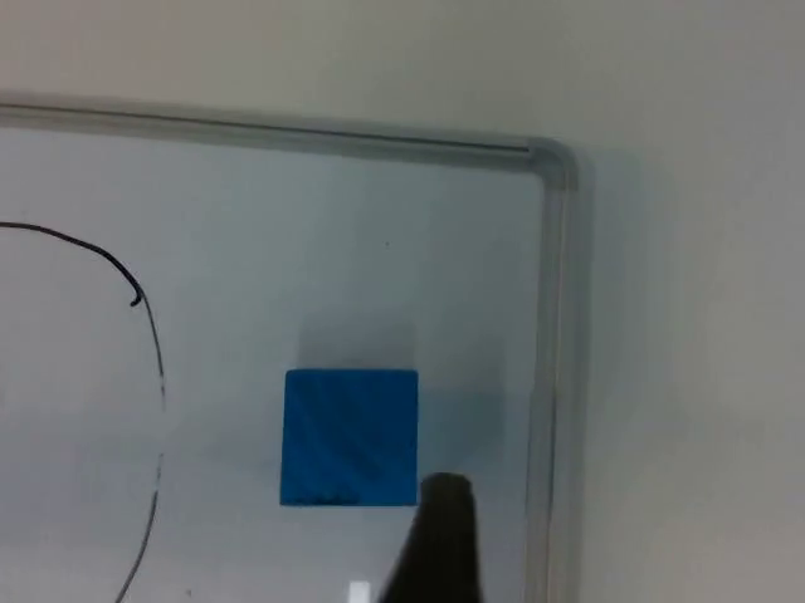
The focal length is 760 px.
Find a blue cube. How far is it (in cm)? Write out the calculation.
Position in the image: (350, 435)
Edges: (348, 505), (350, 369)
Size in pixels = √((350 - 348)² + (505 - 369)²) = 136 px
Real size ≈ 4.9 cm
Distance from the camera = focal length × real size / size in pixels = 760 × 4.9 / 136 = 27.4 cm
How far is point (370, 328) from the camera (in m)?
0.339
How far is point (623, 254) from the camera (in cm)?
35.1
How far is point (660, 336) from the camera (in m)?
0.343
